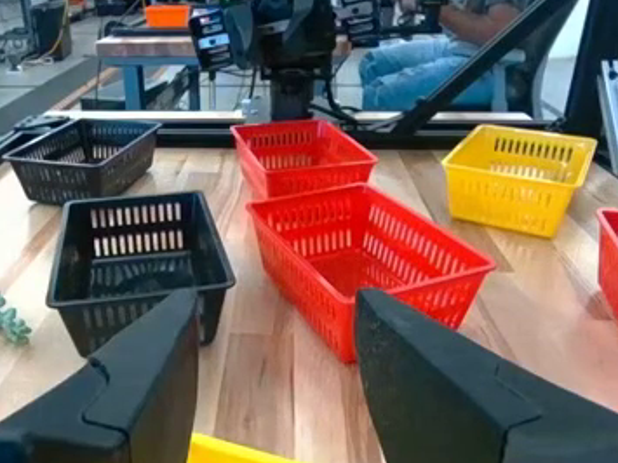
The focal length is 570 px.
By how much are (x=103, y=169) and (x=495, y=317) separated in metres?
0.369

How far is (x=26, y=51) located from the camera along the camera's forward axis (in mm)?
3786

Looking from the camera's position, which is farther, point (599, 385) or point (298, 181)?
point (298, 181)

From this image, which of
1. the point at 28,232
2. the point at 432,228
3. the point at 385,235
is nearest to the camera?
the point at 432,228

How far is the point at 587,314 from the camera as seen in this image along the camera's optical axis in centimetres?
42.4

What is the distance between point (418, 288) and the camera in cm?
34.2

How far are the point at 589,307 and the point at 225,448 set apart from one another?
31.5 centimetres

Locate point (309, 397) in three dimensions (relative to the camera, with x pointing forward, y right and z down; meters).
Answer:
(0.331, -0.001, 0.096)

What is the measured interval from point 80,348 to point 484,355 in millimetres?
308

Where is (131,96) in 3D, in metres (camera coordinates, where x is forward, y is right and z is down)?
(1.693, -0.556, -0.421)

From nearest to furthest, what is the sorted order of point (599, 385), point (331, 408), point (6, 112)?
1. point (331, 408)
2. point (599, 385)
3. point (6, 112)

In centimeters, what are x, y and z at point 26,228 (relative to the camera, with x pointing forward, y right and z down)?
(50.1, -26.6, -0.2)

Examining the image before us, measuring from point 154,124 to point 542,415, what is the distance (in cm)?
63.8

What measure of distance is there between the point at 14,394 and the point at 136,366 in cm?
29.9

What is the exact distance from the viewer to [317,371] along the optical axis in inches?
13.85

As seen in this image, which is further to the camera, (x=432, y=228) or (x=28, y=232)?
(x=28, y=232)

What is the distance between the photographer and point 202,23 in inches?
20.91

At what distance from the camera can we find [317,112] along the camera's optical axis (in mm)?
725

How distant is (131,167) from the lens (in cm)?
59.6

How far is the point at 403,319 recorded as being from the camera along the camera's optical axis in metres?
0.093

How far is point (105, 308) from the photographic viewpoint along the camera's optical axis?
12.48 inches

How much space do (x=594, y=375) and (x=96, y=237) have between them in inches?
14.21
